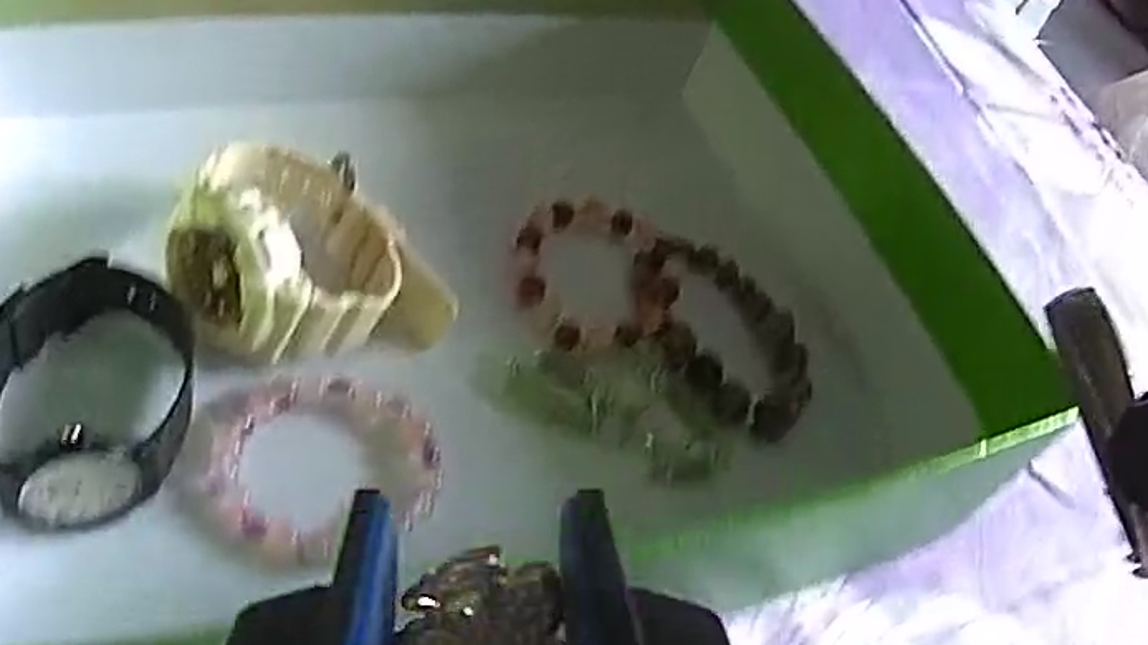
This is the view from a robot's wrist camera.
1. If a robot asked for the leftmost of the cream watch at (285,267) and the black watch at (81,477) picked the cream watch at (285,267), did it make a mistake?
yes
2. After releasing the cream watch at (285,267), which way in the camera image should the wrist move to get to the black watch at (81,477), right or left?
left
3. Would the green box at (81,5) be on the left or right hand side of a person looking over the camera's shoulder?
left
